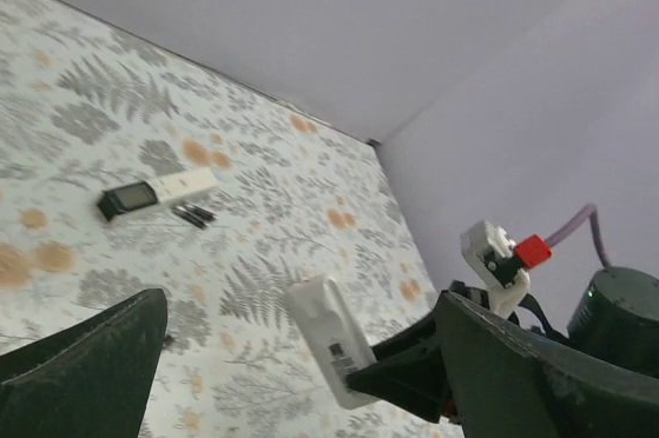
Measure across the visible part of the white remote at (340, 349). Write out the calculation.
Actual size: about 12.2 cm
Edge pixels: (304, 281), (369, 403)
Size in the image = sqrt((369 - 304)^2 + (403 - 281)^2) = 138 px
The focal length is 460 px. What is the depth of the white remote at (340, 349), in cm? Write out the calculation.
Distance from the camera = focal length * actual size / size in the image = 460 * 12.2 / 138 = 40.7 cm
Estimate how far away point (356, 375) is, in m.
0.40
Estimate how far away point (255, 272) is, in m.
0.56
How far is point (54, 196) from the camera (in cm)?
42.0
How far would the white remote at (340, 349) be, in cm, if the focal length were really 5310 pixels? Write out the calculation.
Distance from the camera = focal length * actual size / size in the image = 5310 * 12.2 / 138 = 469.4 cm
